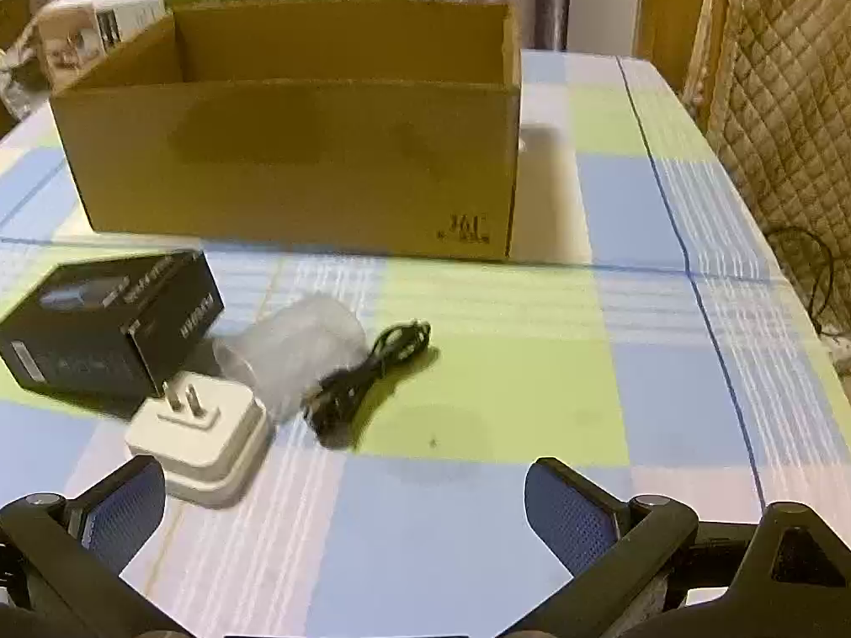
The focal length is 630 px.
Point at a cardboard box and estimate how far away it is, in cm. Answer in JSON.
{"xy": [363, 125], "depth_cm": 36.7}
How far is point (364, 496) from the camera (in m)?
0.29
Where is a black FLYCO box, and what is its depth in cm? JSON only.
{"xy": [101, 326], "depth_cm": 29.4}
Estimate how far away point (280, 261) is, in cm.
43.6
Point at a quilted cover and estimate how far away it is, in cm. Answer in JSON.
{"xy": [816, 87], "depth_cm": 58.6}
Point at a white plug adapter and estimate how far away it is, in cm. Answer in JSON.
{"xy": [209, 433], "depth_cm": 28.6}
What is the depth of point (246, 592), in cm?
25.2
